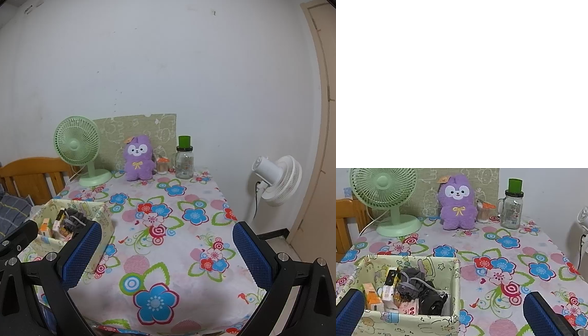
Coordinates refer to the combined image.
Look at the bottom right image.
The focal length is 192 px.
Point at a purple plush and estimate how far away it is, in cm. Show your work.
Pixel: (458, 201)
Opposite edges: (440, 205), (475, 200)
Apparent size = √((475 − 440)² + (205 − 200)²) = 35 px
True size ≈ 13.5 cm
Depth = focal length × true size ÷ apparent size = 192 × 13.5 ÷ 35 = 74.1 cm
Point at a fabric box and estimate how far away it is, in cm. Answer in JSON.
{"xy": [409, 326], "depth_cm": 25.4}
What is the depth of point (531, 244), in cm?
60.0
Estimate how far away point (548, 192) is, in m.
0.786
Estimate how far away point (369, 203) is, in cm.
58.7
